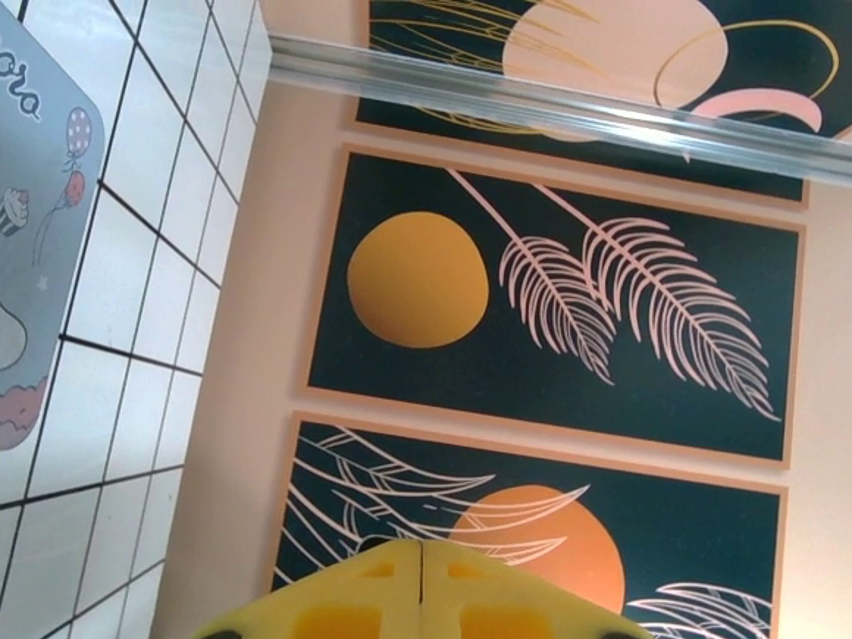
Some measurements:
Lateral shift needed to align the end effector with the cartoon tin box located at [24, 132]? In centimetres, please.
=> Left: 12.1 centimetres
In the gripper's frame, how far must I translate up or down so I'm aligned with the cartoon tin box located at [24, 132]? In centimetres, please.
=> Up: 5.5 centimetres
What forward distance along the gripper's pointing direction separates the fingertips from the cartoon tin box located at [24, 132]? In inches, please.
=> Roughly 4.7 inches
